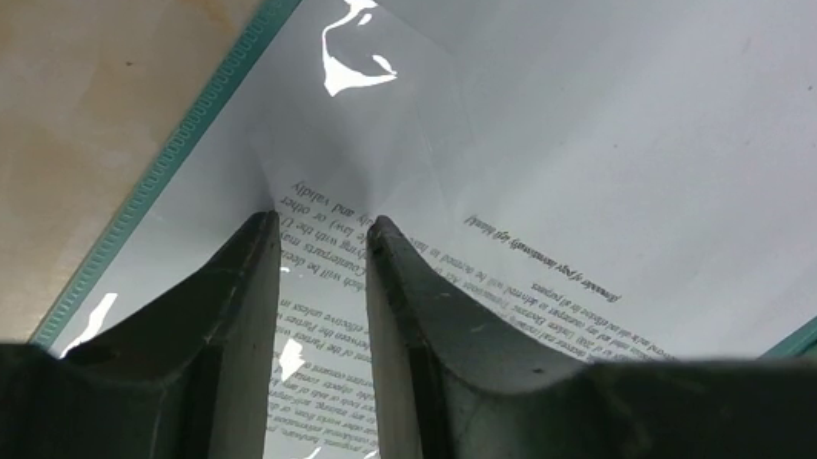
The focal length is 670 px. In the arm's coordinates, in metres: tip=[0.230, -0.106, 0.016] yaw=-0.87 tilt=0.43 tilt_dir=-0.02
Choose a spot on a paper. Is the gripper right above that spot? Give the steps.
Paper: pixel (605, 68)
Going straight down, the gripper lands at: (309, 216)
Offset right in the image ≈ 0.071 m
Offset up in the image ≈ 0.029 m
Image right, in the arm's axes = (cos(yaw), sin(yaw)) = (cos(-0.87), sin(-0.87)) = (0.645, -0.764)
Image up, in the arm's axes = (-sin(yaw), cos(yaw)) = (0.764, 0.645)
Move = offset right · image right + offset up · image up = 0.071 · (0.645, -0.764) + 0.029 · (0.764, 0.645) = (0.068, -0.036) m
New position = tip + move = (0.230, -0.106) + (0.068, -0.036) = (0.298, -0.142) m
Length of the move = √(0.068² + (-0.036)²) = 0.077 m
Lined up (within 0.02 m)? 0.077 ≥ 0.02, so no
